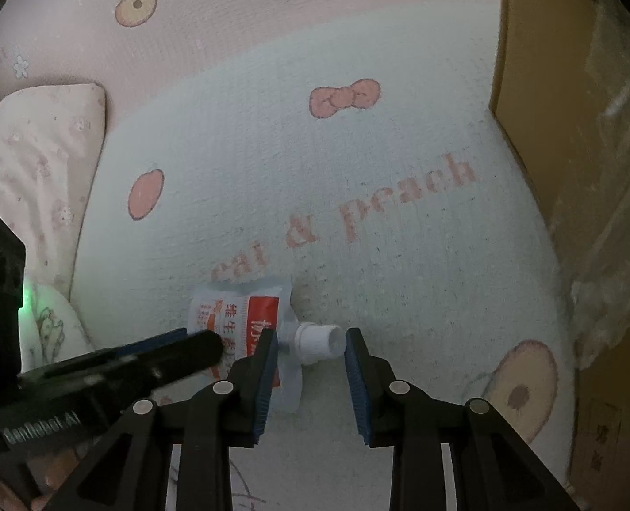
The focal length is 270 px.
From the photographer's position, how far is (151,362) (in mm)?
93

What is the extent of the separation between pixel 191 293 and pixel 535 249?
0.193 m

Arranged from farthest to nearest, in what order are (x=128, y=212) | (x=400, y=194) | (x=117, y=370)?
(x=128, y=212) → (x=400, y=194) → (x=117, y=370)

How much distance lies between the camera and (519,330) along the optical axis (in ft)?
0.292

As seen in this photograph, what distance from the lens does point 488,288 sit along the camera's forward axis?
0.100 metres

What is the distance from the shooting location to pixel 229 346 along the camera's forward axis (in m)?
0.122

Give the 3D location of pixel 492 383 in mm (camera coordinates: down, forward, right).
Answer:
(53, 87, 75)

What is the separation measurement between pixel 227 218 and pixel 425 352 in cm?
13.5

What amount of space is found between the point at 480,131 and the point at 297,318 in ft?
0.461

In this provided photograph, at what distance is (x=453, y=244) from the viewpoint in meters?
0.111

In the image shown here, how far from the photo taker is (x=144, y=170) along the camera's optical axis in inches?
8.82

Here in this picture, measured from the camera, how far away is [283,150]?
0.536 ft

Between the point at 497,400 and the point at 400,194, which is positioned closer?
the point at 497,400

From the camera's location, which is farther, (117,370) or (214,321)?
(214,321)

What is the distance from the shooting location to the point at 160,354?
98 mm

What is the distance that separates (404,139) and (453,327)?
100 millimetres

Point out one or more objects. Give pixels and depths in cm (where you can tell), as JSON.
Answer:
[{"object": "pink-printed pillow", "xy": [42, 165]}, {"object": "pouch", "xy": [246, 316], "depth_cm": 12.4}]

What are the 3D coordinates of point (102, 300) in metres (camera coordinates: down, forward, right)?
(0.042, 0.204, -0.207)
